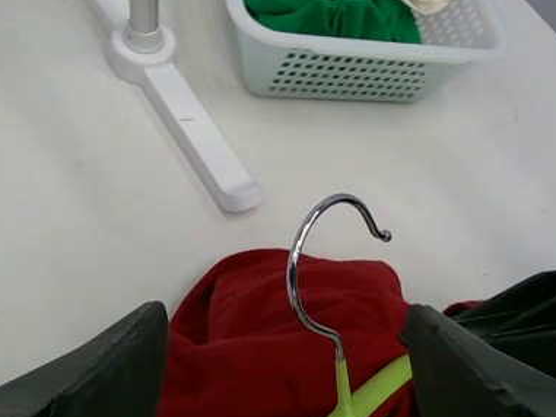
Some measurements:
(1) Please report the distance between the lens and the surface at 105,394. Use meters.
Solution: Estimated at 0.098 m.
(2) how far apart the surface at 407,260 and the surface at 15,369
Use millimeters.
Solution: Around 314 mm, point to point.
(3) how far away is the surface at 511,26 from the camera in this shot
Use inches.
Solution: Depth: 28.6 in.
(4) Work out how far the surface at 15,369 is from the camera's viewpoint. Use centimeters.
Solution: About 36.5 cm from the camera.
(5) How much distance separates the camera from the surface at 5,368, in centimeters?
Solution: I'd say 36.4 cm.
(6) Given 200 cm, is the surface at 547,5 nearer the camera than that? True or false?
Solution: true
